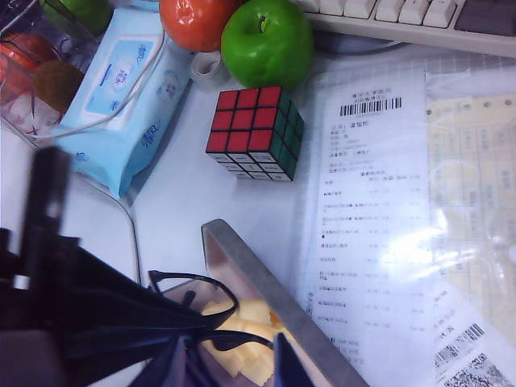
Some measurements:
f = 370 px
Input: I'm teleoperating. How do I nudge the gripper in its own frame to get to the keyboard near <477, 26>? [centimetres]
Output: right: 15.6, then up: 4.6, then forward: 22.2
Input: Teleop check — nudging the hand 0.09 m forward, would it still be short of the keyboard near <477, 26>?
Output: Yes.
